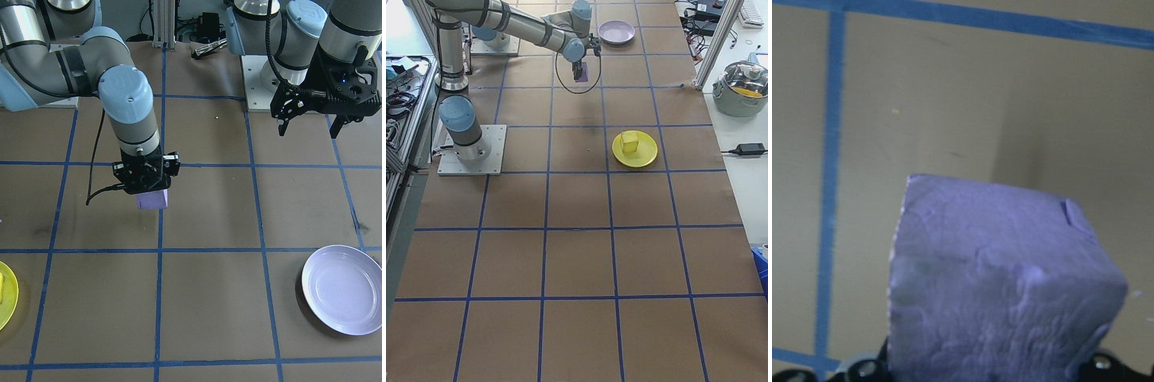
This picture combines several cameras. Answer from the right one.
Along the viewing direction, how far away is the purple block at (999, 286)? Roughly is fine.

Its depth is about 5 inches.

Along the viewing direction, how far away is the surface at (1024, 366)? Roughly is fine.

Its depth is about 5 inches.

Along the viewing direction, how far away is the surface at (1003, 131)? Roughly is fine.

Its depth is about 8 inches.

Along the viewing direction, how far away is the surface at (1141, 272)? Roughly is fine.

Its depth is about 9 inches.

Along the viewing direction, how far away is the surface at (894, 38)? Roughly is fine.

Its depth is about 8 inches.

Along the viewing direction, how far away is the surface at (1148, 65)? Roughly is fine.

Its depth is about 8 inches.

